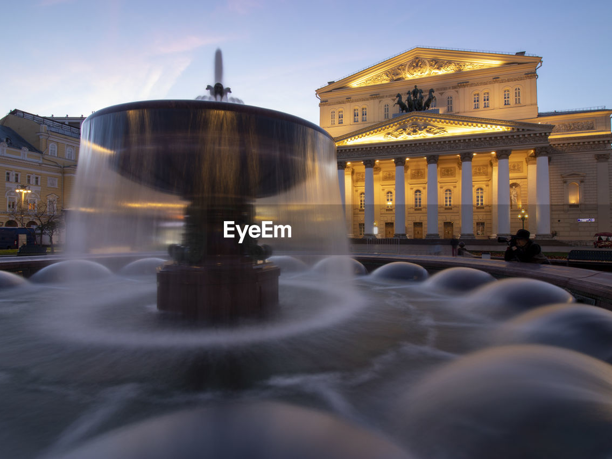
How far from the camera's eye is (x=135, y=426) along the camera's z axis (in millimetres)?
2368

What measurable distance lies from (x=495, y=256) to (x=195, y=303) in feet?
58.5

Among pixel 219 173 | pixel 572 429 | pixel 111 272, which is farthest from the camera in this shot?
pixel 111 272

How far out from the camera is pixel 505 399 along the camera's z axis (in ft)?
7.24

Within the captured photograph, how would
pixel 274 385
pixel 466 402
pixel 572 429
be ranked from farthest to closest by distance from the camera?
1. pixel 274 385
2. pixel 466 402
3. pixel 572 429

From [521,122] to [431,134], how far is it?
821 cm

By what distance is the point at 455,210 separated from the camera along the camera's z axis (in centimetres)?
4116

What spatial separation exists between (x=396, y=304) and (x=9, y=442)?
513cm

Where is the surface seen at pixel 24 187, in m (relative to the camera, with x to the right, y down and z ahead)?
(-31.28, -4.68, 39.15)

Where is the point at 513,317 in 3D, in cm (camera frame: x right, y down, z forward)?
(281, 119, 466)

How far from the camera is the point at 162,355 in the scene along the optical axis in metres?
3.61

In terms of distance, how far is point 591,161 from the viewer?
123ft

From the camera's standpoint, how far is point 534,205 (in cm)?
3499

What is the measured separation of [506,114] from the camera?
3993 centimetres

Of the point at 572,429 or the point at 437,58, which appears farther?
the point at 437,58

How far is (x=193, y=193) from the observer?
5117 millimetres

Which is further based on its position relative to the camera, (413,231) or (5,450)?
(413,231)

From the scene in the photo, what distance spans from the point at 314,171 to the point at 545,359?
427 centimetres

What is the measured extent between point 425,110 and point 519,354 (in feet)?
133

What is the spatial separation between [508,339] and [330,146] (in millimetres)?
4159

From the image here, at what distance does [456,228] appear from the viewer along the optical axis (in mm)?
41318

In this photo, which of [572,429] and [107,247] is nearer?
[572,429]

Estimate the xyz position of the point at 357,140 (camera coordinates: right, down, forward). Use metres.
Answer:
(6.01, -10.37, 40.26)
